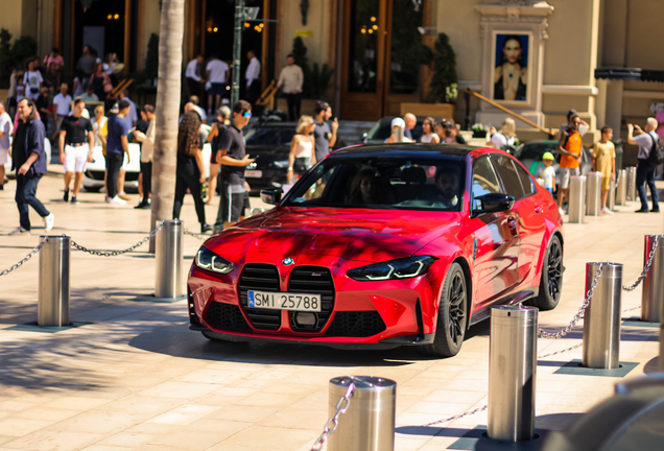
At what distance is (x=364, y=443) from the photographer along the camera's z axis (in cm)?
396

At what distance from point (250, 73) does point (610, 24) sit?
39.9 ft

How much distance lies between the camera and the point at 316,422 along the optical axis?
5840 mm

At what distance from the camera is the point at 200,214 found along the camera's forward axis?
15031 mm

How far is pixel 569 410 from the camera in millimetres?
6113

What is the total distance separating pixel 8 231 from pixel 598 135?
64.7 ft

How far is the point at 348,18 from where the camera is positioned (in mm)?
31828

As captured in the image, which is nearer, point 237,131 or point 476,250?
point 476,250

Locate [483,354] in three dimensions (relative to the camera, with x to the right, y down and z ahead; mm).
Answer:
(1157, 982, 7785)

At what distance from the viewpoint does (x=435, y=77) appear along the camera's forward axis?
28938 millimetres

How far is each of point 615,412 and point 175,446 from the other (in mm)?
3275

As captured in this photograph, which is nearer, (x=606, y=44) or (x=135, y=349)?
(x=135, y=349)

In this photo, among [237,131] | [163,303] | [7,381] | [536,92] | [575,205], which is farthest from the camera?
[536,92]

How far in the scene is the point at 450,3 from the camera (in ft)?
96.6

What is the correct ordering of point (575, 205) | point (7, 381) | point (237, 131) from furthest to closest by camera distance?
1. point (575, 205)
2. point (237, 131)
3. point (7, 381)

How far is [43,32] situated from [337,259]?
97.8 ft

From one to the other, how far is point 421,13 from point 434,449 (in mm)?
27250

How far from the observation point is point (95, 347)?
784 cm

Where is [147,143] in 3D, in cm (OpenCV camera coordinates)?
(-322, -143, 1784)

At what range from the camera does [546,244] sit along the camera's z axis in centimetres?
953

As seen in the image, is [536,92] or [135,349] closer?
[135,349]

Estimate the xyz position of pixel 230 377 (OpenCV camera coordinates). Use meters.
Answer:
(-0.69, 1.03, 6.96)

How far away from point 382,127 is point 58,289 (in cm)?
1530
